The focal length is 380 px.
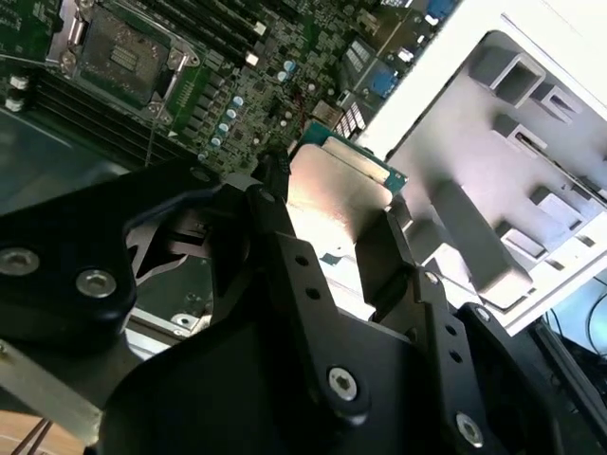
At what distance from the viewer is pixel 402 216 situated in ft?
1.149

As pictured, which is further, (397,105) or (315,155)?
(397,105)

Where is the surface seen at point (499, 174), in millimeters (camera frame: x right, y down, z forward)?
(189, -48, 358)

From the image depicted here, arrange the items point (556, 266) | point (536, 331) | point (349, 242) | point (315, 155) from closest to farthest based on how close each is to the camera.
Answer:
point (315, 155) < point (349, 242) < point (556, 266) < point (536, 331)

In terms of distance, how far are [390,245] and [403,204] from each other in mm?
234

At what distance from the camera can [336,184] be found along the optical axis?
5.83 inches

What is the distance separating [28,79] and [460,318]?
34.9 cm

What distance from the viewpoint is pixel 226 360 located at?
2.65 inches

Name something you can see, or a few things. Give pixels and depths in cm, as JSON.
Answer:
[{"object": "empty cpu socket", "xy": [119, 56], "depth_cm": 29.1}]

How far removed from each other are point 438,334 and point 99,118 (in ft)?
1.076

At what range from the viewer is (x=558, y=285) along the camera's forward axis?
0.440 m

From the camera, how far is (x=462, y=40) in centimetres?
14.9

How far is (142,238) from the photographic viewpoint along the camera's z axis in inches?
3.57

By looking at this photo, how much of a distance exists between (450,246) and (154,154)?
285 millimetres

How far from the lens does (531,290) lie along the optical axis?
0.443 meters

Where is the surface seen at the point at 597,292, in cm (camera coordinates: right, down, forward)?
(107.8, 24.8, 135.3)

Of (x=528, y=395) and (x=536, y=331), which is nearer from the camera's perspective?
(x=528, y=395)

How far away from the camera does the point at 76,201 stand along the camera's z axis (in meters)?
0.081
